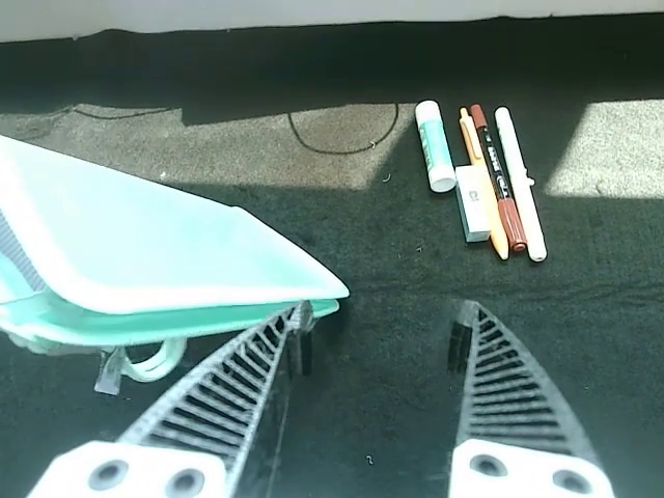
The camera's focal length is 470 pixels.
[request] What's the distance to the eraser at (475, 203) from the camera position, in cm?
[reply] 34.7 cm or so.
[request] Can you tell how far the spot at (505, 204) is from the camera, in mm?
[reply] About 346 mm from the camera.
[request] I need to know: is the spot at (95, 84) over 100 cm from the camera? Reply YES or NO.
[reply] NO
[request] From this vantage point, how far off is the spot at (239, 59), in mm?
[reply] It's 479 mm away.
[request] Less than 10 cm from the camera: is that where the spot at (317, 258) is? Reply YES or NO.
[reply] NO
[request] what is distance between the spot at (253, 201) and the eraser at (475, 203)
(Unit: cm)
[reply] Approximately 17.7 cm.
